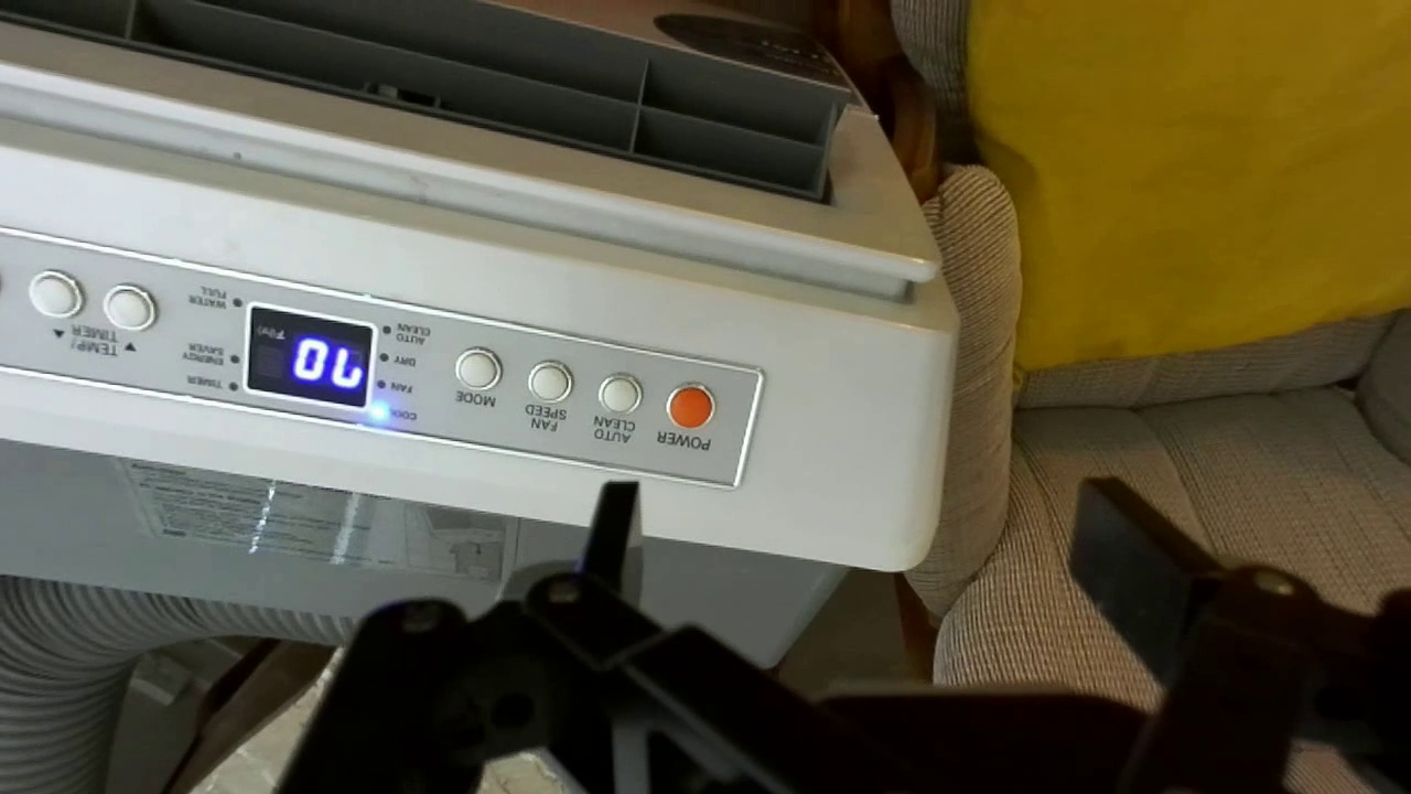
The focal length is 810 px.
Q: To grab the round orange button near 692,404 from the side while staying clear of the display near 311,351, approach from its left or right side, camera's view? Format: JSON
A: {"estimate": "right"}
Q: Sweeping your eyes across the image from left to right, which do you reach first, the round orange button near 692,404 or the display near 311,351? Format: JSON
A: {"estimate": "the display"}
